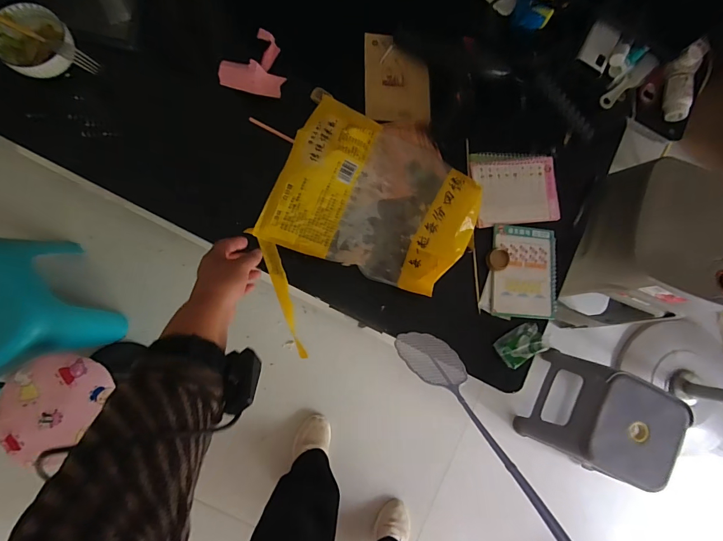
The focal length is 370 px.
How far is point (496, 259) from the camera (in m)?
0.687
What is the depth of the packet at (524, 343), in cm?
68.1
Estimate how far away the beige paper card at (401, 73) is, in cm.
72.8
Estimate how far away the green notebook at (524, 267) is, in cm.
71.1
